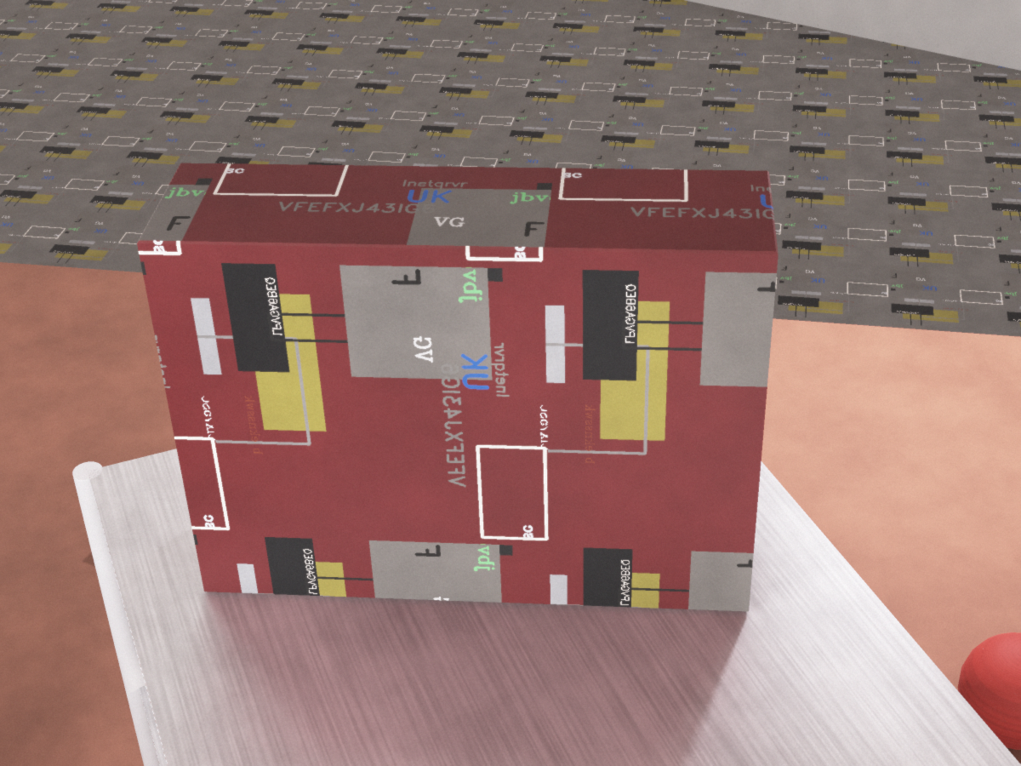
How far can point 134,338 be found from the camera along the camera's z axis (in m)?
1.357

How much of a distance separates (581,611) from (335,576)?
0.105m

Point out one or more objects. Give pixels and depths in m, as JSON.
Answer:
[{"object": "box", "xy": [468, 379], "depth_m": 0.592}]

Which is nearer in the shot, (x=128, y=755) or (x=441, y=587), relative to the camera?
(x=441, y=587)

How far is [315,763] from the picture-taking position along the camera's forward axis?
590 mm

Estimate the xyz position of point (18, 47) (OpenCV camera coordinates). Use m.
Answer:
(-1.222, -0.833, 3.867)

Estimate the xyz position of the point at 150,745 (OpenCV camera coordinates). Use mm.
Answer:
(-195, 196, 842)

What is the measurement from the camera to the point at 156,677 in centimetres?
62.9

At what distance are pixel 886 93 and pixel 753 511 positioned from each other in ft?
10.078

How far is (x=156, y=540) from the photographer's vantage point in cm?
69.8

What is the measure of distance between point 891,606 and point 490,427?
1.786ft

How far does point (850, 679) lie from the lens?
0.618 meters

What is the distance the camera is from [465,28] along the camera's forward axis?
388.3 centimetres

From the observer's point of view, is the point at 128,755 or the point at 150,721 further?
the point at 128,755

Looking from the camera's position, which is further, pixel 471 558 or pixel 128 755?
pixel 128 755

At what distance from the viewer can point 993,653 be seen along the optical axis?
36.90 inches

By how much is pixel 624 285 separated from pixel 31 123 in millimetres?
3200

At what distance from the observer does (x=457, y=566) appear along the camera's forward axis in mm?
648
